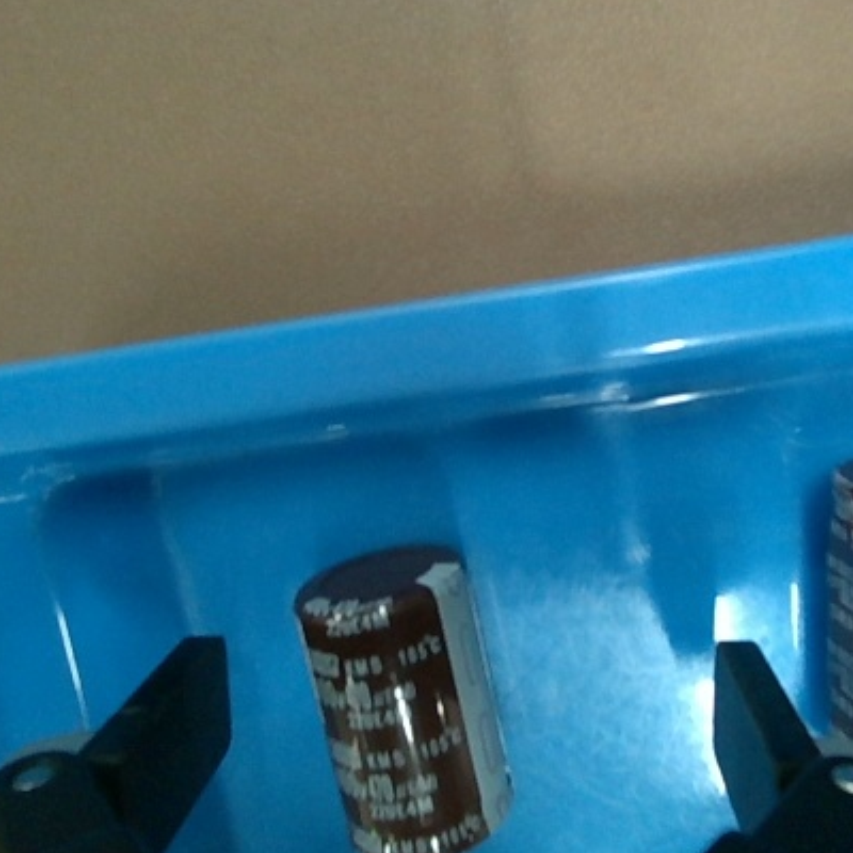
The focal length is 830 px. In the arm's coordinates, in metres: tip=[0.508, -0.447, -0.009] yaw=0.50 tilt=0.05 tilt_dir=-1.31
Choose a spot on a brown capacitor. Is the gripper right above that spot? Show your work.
Brown capacitor: at (393, 706)
Spot straight below the gripper: (471, 686)
Offset right in the picture ≈ -0.009 m
Offset up in the picture ≈ 0.014 m (measured in the arm's xy plane; from this camera angle, the point appears below the landing spot)
Picture right, in the arm's axes = (cos(yaw), sin(yaw)) = (cos(0.50), sin(0.50)) = (0.878, 0.479)
Picture up, in the arm's axes = (-sin(yaw), cos(yaw)) = (-0.479, 0.878)
Move = offset right × picture right + offset up × picture up = -0.009 × (0.878, 0.479) + 0.014 × (-0.479, 0.878) = (-0.015, 0.008) m
New position = tip + move = (0.508, -0.447) + (-0.015, 0.008) = (0.493, -0.439) m
Distance to move = √((-0.015)² + 0.008²) = 0.017 m
Lined up (within 0.02 m)? 0.017 < 0.02, so yes
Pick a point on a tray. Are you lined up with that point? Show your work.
Tray: at (474, 333)
Spot straight below the gripper: (471, 686)
Offset right in the picture ≈ 0.005 m
Offset up in the picture ≈ 0.074 m
Picture right, in the arm's axes = (cos(yaw), sin(yaw)) = (cos(0.50), sin(0.50)) = (0.878, 0.479)
Picture up, in the arm's axes = (-sin(yaw), cos(yaw)) = (-0.479, 0.878)
Move = offset right × picture right + offset up × picture up = 0.005 × (0.878, 0.479) + 0.074 × (-0.479, 0.878) = (-0.031, 0.067) m
New position = tip + move = (0.508, -0.447) + (-0.031, 0.067) = (0.477, -0.380) m
Distance to move = √((-0.031)² + 0.067²) = 0.074 m
Lined up (within 0.02 m)? 0.074 ≥ 0.02, so no
